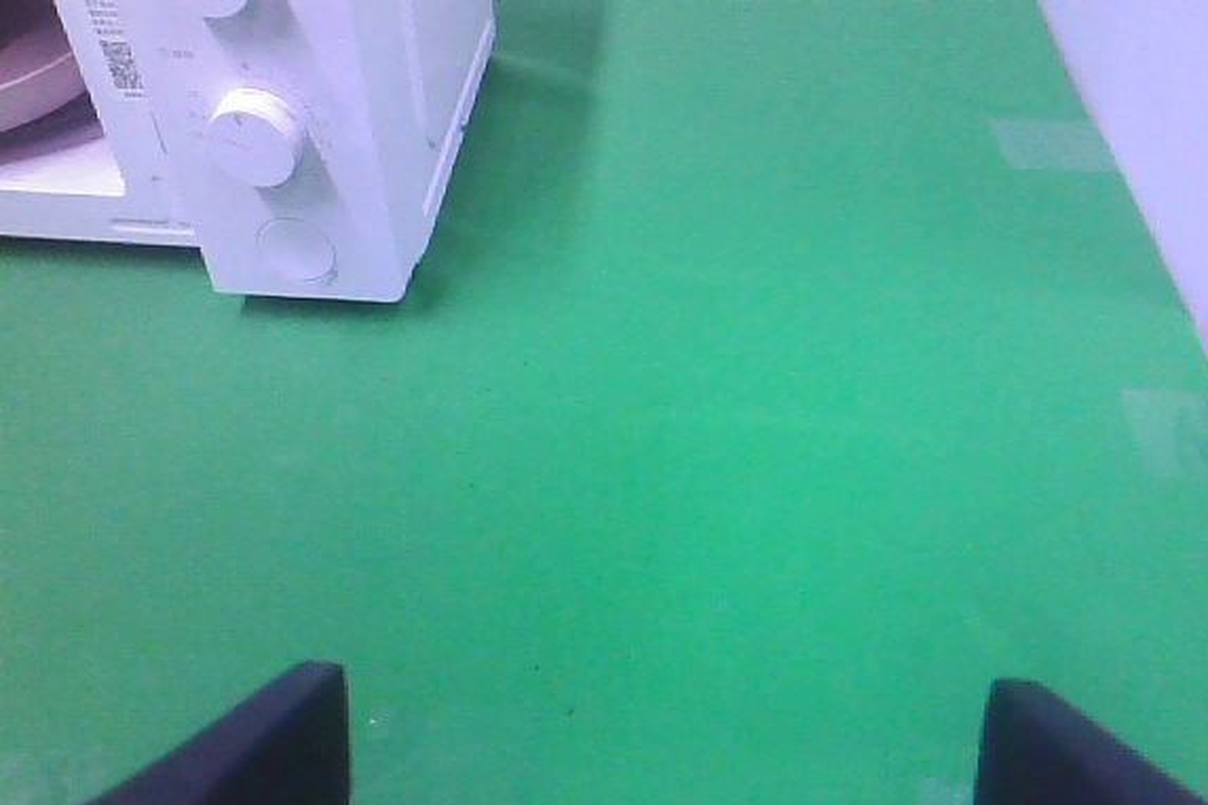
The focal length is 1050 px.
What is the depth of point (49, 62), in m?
0.53
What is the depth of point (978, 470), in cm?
48.3
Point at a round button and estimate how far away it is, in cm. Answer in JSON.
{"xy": [292, 244], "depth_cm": 48.7}
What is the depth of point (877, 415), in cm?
50.3
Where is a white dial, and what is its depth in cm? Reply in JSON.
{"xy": [256, 136], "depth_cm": 43.1}
